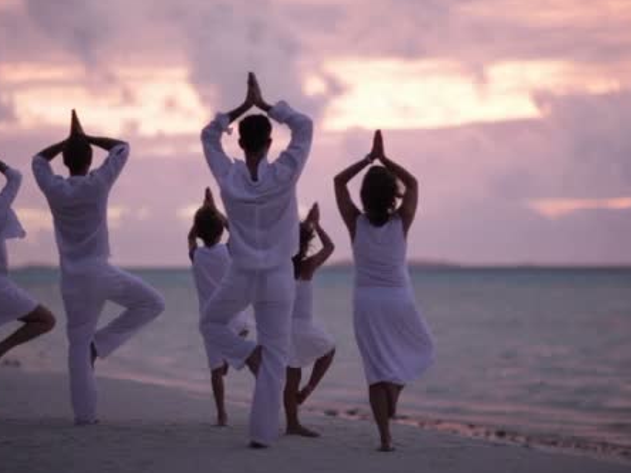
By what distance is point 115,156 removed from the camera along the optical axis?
8614 mm

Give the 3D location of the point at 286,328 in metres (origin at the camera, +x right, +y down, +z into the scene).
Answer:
(-0.24, 0.76, 7.91)

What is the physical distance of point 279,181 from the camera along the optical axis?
303 inches

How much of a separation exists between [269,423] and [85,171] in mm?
2864

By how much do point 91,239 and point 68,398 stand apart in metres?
3.45

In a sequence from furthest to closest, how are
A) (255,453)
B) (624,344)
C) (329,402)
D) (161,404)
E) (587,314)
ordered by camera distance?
(587,314) > (624,344) > (329,402) > (161,404) > (255,453)

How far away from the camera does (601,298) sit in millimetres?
76159

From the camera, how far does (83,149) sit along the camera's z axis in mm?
8665

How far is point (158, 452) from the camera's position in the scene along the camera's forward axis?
24.8ft

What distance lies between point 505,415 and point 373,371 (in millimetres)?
8939

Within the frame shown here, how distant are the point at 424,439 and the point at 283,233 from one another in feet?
8.83

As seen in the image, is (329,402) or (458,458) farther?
(329,402)

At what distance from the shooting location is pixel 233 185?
7799mm

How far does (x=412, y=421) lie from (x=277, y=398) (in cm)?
692

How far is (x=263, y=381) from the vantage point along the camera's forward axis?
7.83 metres

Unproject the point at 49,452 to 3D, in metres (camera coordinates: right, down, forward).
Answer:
(-2.05, 1.66, 7.39)

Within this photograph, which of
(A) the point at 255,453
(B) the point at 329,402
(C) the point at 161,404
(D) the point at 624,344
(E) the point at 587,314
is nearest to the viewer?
(A) the point at 255,453

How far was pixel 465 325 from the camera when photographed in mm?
42731

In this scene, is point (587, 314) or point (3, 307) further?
point (587, 314)

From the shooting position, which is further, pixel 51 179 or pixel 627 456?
pixel 627 456

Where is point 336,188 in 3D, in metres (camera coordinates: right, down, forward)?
(0.17, -0.40, 8.00)

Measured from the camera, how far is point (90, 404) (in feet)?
28.9

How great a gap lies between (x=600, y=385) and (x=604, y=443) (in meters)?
7.81
